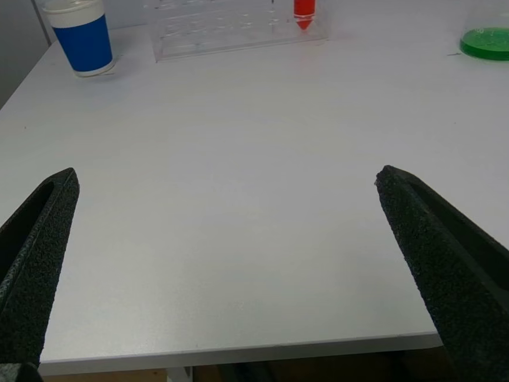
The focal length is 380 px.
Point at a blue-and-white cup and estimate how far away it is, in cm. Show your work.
Location: (76, 16)
Edge pixels: (58, 38), (107, 30)
Apparent size = sqrt((107 - 58)^2 + (38 - 30)^2) = 50 px
Actual size: about 6.7 cm
Depth = focal length * actual size / apparent size = 380 * 6.7 / 50 = 50.9 cm
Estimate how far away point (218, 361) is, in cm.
22.9
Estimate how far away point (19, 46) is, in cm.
77.8
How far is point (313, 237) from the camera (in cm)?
27.3
